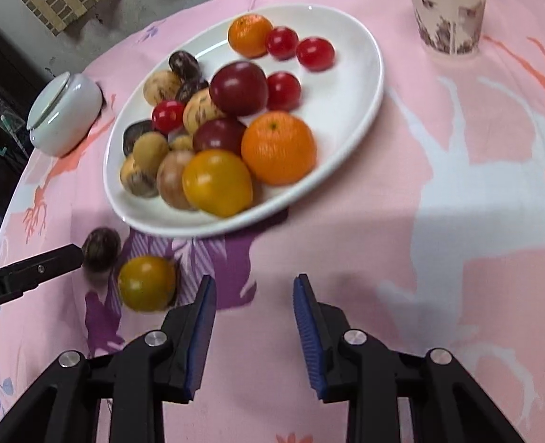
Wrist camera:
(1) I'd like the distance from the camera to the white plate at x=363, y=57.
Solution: about 18.2 cm
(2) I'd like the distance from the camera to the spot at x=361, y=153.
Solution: about 17.9 cm
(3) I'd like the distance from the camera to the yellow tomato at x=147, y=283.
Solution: about 16.8 cm
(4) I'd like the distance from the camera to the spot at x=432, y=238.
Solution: about 14.1 cm
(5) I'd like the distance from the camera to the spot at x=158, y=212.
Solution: about 20.9 cm
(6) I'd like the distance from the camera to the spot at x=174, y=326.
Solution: about 8.3 cm
